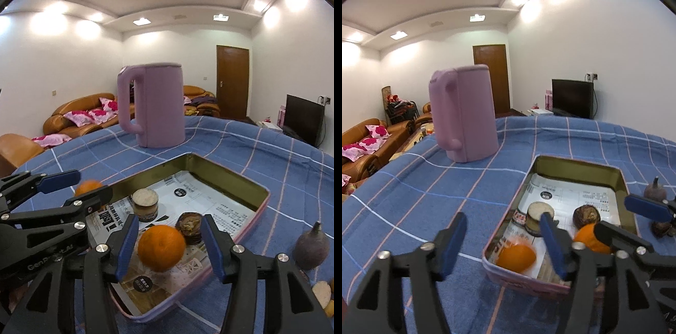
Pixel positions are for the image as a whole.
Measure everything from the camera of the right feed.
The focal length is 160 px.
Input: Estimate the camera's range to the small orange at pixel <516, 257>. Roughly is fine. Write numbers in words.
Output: Five inches.
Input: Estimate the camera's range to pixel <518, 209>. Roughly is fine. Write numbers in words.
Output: Eight inches.
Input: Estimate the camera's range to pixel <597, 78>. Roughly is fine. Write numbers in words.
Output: Fifty-one inches.
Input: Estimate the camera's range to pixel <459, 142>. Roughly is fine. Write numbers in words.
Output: Thirteen inches.
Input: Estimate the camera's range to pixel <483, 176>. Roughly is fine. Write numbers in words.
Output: Eleven inches.
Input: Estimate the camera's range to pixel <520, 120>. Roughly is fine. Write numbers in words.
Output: Seventeen inches.
